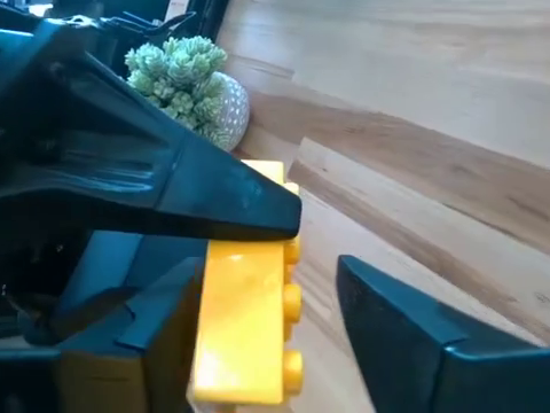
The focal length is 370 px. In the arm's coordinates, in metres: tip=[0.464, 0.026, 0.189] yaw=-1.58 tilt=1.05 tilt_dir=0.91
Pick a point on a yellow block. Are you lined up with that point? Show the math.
Yellow block: at (243, 327)
Where the gripper would land, going straight down: (517, 277)
Gap right in the picture: about 0.014 m, after correcting for the viewing angle (in raw pixels, the point is left of the landing spot)
Gap up in the picture: about -0.013 m
Picture right, in the arm's axes = (cos(yaw), sin(yaw)) = (cos(-1.58), sin(-1.58)) = (-0.009, -1.000)
Picture up, in the arm's axes = (-sin(yaw), cos(yaw)) = (1.000, -0.009)
Move = gap right * picture right + gap up * picture up = 0.014 * (-0.009, -1.000) + (-0.013) * (1.000, -0.009) = (-0.013, -0.014) m
Target = tip + move = (0.464, 0.026) + (-0.013, -0.014) = (0.451, 0.012) m
Distance to move = sqrt((-0.013)^2 + (-0.014)^2) = 0.019 m
Lined up (within 0.02 m)? 0.019 < 0.02, so yes
